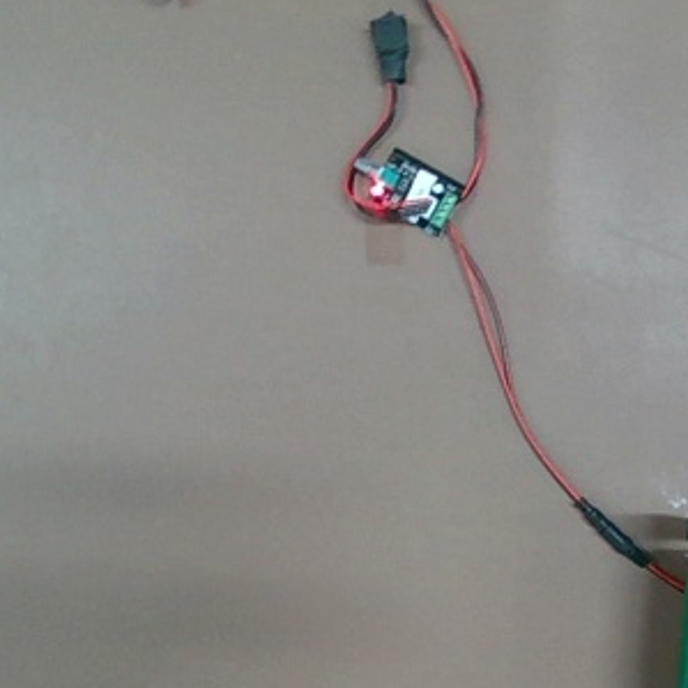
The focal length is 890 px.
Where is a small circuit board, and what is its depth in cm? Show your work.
Position in the image: (410, 189)
Edge pixels: (359, 165), (452, 211)
Size in the image = √((452 - 359)² + (211 - 165)²) = 104 px
Physical size ≈ 6.2 cm
Depth = focal length · physical size / size in the image = 890 · 6.2 / 104 = 53.1 cm
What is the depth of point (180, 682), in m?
0.581
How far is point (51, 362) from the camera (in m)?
0.557
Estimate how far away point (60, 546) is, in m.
0.571
